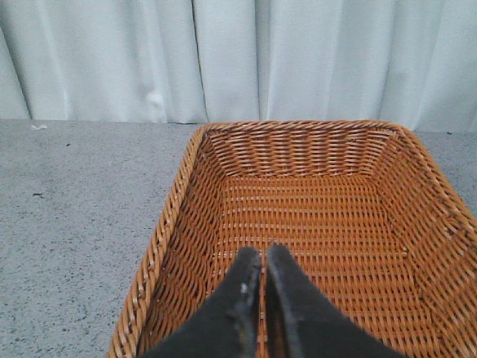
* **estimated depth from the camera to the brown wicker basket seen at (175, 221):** 31.0 centimetres
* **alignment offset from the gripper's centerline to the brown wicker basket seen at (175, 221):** left 6.4 centimetres and down 6.6 centimetres
